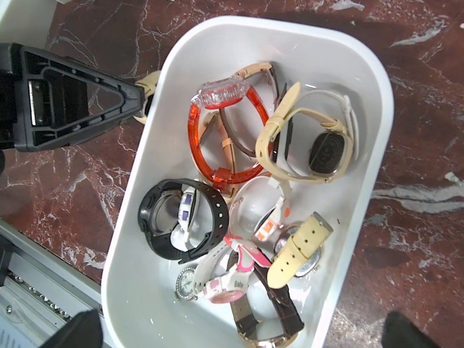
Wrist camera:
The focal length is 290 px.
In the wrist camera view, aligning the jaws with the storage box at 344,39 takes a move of 6.3cm to the right and 7.0cm up.
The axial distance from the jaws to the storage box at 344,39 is 12.3cm.
